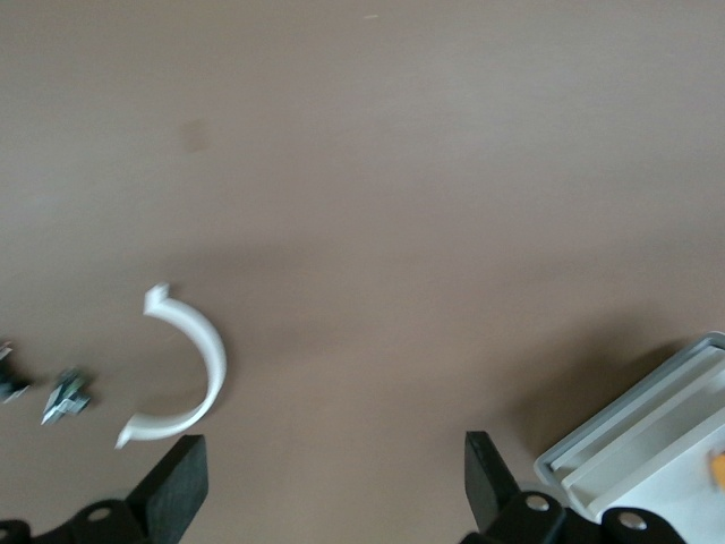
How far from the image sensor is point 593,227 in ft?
1.656

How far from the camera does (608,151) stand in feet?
1.594

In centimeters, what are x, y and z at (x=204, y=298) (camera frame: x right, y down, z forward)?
(-18.1, 2.4, 49.1)

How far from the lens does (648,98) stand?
1.560ft

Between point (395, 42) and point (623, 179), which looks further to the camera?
point (623, 179)

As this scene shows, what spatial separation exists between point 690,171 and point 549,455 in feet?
1.238

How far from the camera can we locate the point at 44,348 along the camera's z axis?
1.608 feet

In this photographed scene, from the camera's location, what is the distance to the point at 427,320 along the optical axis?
20.31 inches

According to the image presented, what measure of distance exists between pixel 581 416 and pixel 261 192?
48.4cm

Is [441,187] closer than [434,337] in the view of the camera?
Yes

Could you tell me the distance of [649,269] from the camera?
52.2cm

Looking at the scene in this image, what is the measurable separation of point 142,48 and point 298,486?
0.526 metres

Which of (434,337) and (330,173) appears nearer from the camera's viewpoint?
(330,173)

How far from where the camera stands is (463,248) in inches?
19.66

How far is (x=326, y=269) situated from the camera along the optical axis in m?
0.493

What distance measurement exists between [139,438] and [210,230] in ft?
0.881

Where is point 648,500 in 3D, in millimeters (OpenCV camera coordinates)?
(309, 244, 476)

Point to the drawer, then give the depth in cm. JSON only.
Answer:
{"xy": [657, 442], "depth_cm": 47.2}
